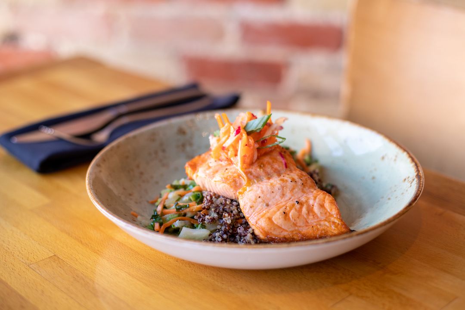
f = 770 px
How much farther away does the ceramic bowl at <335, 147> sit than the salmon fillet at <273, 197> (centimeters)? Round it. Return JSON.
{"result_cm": 10}
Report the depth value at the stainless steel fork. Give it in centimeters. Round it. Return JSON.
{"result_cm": 80}
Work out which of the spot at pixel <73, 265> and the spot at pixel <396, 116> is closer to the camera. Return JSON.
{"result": "spot at pixel <73, 265>"}
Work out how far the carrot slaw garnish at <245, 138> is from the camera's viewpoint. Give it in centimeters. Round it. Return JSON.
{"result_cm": 61}
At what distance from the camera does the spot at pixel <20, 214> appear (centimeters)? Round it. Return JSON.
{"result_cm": 65}
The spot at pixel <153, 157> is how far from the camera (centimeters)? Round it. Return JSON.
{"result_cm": 70}
